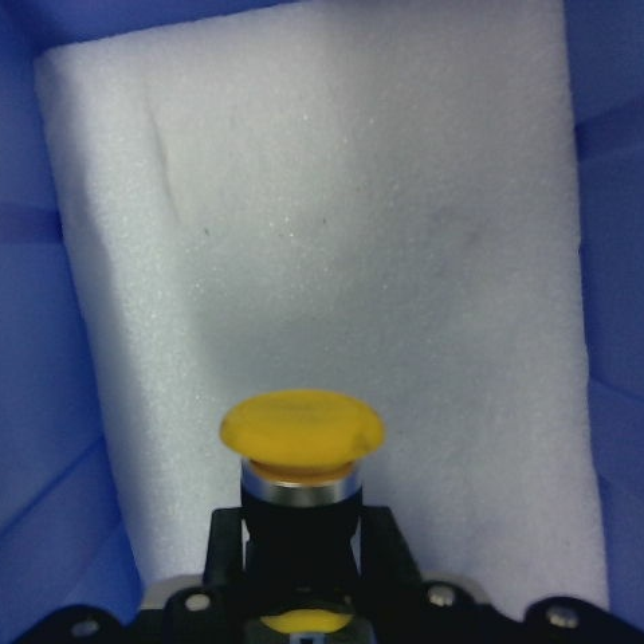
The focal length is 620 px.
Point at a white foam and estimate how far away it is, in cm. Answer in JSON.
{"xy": [318, 193], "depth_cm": 20.7}
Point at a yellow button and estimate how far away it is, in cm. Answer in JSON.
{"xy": [297, 430], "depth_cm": 14.4}
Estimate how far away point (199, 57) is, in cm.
20.6
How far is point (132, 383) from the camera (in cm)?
21.9
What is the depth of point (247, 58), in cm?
20.5
